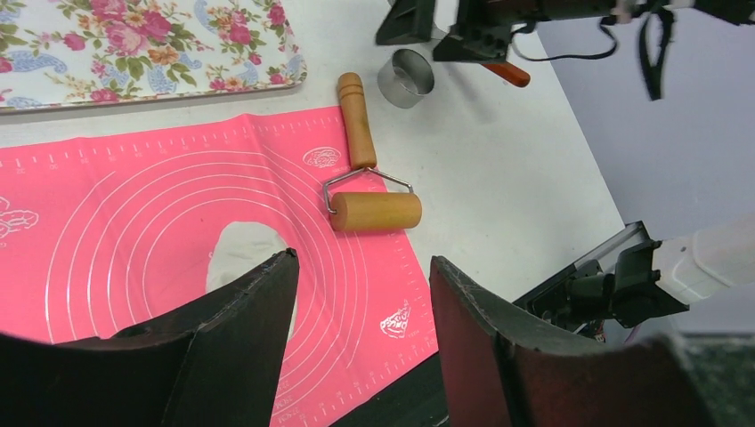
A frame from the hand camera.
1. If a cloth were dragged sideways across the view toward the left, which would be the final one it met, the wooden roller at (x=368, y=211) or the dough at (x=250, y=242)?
the dough
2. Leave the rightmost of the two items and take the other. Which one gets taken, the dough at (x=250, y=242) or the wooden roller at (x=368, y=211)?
the dough
